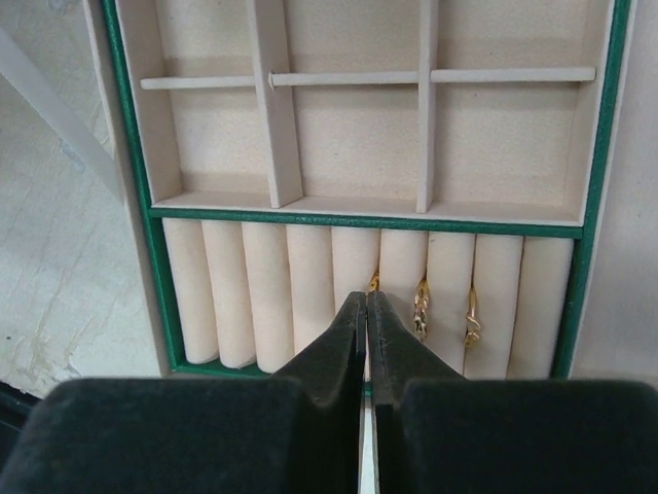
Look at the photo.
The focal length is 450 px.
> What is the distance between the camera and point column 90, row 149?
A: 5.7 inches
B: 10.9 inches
A
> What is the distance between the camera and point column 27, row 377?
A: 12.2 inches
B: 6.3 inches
A
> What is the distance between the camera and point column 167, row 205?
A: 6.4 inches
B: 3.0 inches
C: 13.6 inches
A
